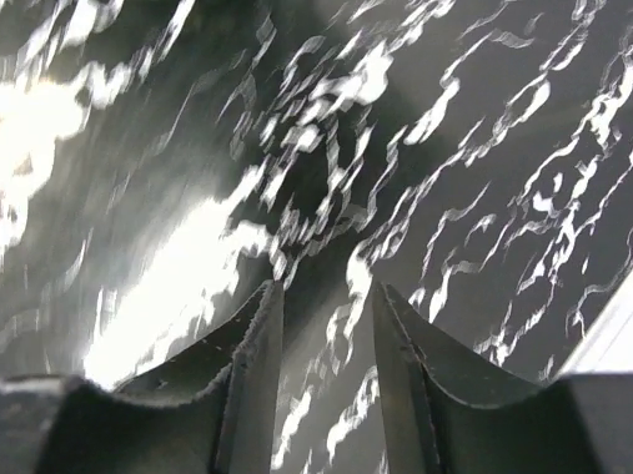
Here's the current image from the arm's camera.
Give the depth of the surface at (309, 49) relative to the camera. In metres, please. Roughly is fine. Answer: approximately 0.33 m
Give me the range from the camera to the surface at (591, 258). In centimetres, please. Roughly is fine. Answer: approximately 37 cm
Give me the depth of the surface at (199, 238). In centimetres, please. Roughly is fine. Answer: approximately 33 cm
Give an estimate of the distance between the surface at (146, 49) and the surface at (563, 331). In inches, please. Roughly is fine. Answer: approximately 14 in
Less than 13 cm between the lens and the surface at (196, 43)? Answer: no
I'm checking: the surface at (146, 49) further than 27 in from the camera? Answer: no
